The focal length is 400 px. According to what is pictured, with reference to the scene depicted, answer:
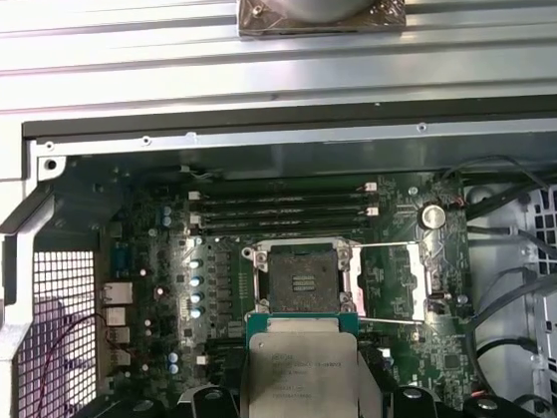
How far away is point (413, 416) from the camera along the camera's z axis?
3.89 inches

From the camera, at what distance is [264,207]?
0.342 meters

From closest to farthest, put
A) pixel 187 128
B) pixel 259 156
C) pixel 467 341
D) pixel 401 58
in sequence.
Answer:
pixel 187 128, pixel 259 156, pixel 467 341, pixel 401 58

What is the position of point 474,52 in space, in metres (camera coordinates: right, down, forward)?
(0.185, -0.148, 0.372)

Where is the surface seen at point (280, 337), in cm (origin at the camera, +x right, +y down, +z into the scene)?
(0.1, 5.2, 15.9)

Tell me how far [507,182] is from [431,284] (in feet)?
0.390

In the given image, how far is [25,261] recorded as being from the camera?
0.694 feet

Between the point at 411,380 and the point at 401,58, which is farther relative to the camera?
the point at 401,58

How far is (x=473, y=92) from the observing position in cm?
36.4

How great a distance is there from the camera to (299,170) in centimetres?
32.6

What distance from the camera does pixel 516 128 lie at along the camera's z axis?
7.69 inches

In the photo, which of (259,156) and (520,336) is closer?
(259,156)

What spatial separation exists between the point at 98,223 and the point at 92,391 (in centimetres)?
12.6

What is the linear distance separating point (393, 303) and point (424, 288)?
0.030m

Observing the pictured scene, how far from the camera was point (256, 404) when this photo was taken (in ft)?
0.507

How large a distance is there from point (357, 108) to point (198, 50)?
0.241 meters

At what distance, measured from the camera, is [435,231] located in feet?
1.112

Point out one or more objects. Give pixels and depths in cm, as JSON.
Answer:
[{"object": "cpu cover", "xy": [393, 281], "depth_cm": 33.6}]
